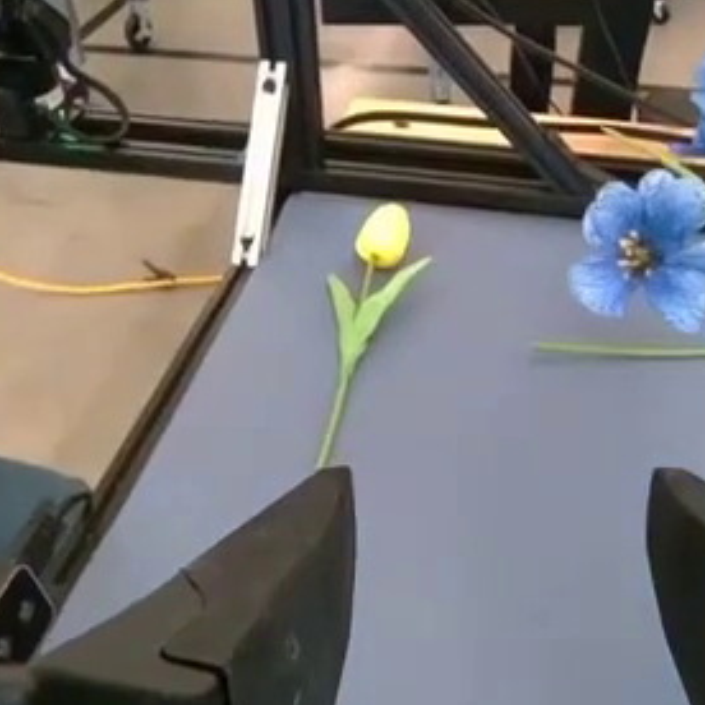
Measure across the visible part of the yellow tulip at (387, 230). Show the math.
Actual size ≈ 5.2 cm
Endpoints: (370, 266), (401, 204)
Size in the image = √((401 − 370)² + (266 − 204)²) = 69 px
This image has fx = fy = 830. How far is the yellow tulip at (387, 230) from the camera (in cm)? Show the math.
Distance = focal length × actual size / size in the image = 830 × 5.2 / 69 = 62.6 cm
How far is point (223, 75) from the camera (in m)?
2.906
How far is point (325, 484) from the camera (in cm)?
9.9
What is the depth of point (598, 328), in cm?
55.2
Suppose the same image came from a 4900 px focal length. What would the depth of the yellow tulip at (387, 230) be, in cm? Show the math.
Distance = focal length × actual size / size in the image = 4900 × 5.2 / 69 = 369.3 cm
